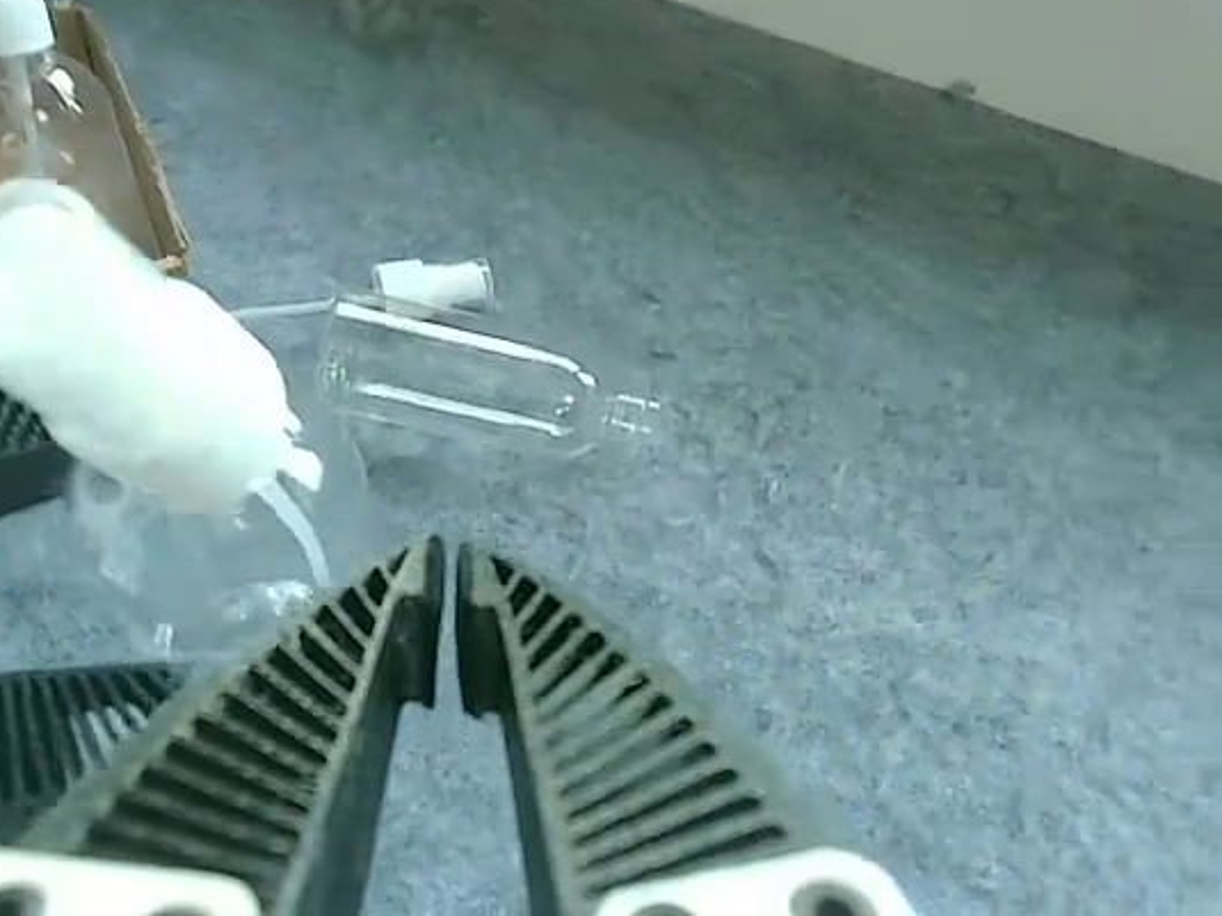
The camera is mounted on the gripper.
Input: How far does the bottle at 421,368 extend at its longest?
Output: 12.0 cm.
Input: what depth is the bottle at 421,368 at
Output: 36.5 cm.
